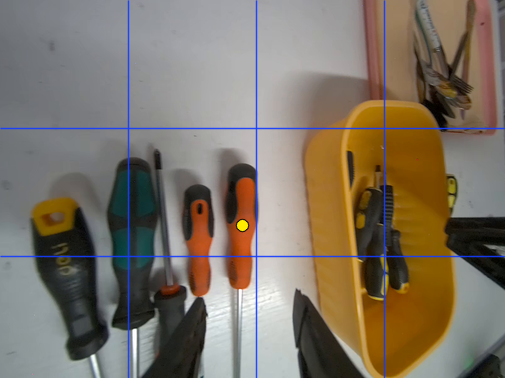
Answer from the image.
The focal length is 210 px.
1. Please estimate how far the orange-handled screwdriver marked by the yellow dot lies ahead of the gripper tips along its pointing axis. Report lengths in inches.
3.1 in
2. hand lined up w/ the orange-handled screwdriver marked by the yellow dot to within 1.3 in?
yep
